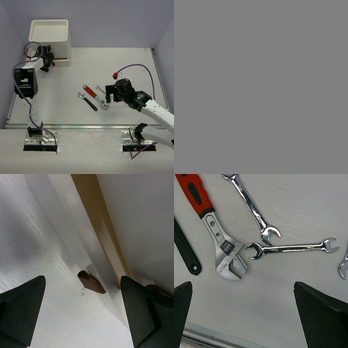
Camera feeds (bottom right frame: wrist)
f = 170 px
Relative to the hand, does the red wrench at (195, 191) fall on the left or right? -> left
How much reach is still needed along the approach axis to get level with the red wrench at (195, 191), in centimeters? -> 19
